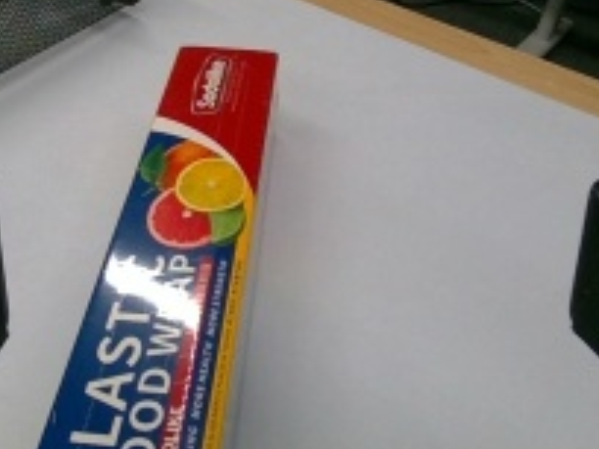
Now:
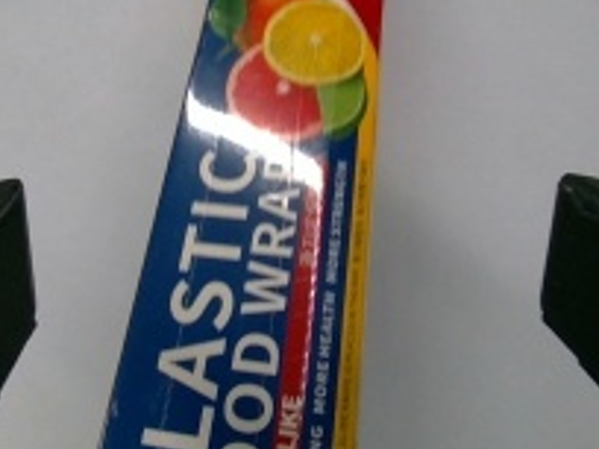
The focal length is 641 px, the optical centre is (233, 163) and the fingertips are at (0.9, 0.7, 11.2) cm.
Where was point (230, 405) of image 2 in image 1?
[134, 414]
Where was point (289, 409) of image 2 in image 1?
[174, 414]
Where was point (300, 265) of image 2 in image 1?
[189, 324]
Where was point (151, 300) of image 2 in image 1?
[84, 348]
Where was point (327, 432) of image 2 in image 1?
[200, 431]
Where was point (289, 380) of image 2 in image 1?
[175, 396]
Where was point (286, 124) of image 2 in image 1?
[187, 237]
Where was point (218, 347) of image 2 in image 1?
[129, 377]
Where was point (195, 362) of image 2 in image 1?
[112, 387]
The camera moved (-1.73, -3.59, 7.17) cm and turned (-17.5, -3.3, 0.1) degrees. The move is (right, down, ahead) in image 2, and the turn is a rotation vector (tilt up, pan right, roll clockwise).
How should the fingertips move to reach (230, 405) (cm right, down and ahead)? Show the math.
Same point in image 1: (134, 414)
Lens distortion: small
With the camera's turn undone = (134, 414) rotated by (17.5, 3.3, -0.1) degrees = (177, 206)
Parallax in y = 206 - 405 = -199 px
Pixels from centre = 206 - 163 = 43 px
Depth = (focal length * move down - pixels from centre * move ahead) / parallax = (641 * (-3.59) - 43 * 7.17) / (-199) = (-2301.19 - 308.31) / (-199) = -2609.5 / (-199) = 13.1 cm
Right of the camera = (x - centre x) * depth / focal length = (230 - 233) * 13.1 / 641 = -0.1 cm
Down from the camera = (y - centre y) * depth / focal length = (405 - 163) * 13.1 / 641 = 4.9 cm
From the fingertips = (right, down, depth) - fingertips = (-0.1, 4.9, 13.1) - (0.9, 0.7, 11.2) = (-1.0, 4.2, 1.9) cm
Between the fingers? no
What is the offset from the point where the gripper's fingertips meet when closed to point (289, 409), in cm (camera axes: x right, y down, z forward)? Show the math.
Same point in image 1: (174, 414)
Lens distortion: small
With the camera's turn undone = (174, 414) rotated by (17.5, 3.3, -0.1) degrees = (214, 206)
Parallax in y = 206 - 409 = -203 px
Pixels from centre = 206 - 163 = 43 px
Depth = (focal length * move down - pixels from centre * move ahead) / parallax = (641 * (-3.59) - 43 * 7.17) / (-203) = (-2301.19 - 308.31) / (-203) = -2609.5 / (-203) = 12.9 cm
Right of the camera = (x - centre x) * depth / focal length = (289 - 233) * 12.9 / 641 = 1.1 cm
Down from the camera = (y - centre y) * depth / focal length = (409 - 163) * 12.9 / 641 = 5.0 cm
From the fingertips = (right, down, depth) - fingertips = (1.1, 5.0, 12.9) - (0.9, 0.7, 11.2) = (0.2, 4.3, 1.7) cm
Between the fingers? no
